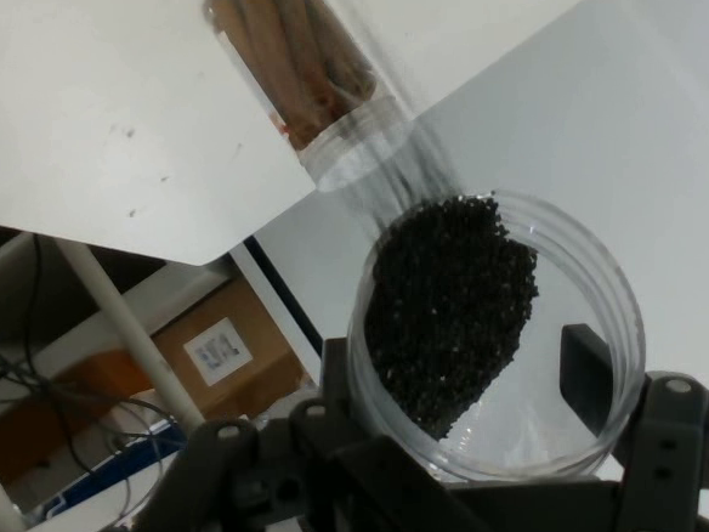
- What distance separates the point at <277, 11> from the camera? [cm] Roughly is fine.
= 39
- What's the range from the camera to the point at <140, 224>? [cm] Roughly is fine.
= 63
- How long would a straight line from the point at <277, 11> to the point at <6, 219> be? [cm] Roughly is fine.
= 23
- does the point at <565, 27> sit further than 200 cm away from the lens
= No
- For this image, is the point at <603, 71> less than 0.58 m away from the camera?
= No
